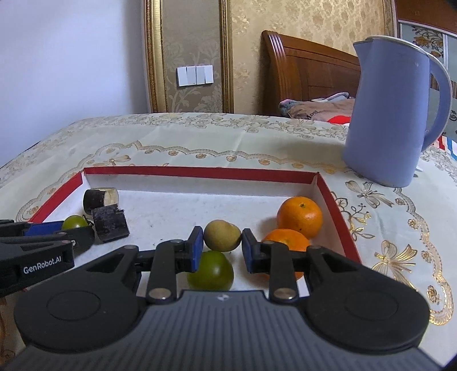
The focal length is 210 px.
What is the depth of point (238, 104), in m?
1.10
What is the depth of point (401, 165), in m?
0.24
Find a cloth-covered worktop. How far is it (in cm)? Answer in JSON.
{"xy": [200, 134], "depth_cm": 44.0}
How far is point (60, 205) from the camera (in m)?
0.21
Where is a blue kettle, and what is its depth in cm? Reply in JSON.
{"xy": [394, 114], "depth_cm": 22.4}
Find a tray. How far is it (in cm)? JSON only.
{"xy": [200, 171], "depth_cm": 24.4}
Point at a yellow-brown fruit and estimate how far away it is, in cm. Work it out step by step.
Position in the image: (222, 235)
Opposite edges: (218, 251), (226, 221)
Span in pixels = sqrt((226 - 218)^2 + (251 - 221)^2) = 31 px
Real span ≈ 2.1 cm
Distance from the camera = focal length * real span / span in pixels = 210 * 2.1 / 31 = 14.2 cm
